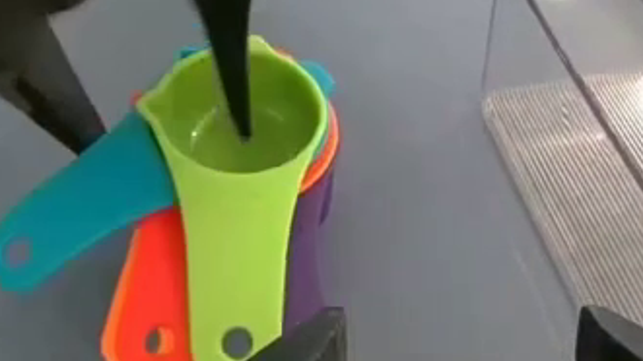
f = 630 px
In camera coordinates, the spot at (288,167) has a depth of 23.6 centimetres.
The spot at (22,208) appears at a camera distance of 24.1 centimetres.
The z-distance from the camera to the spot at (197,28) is 39.1 centimetres.
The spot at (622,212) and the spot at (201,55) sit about 21.6 centimetres from each other.
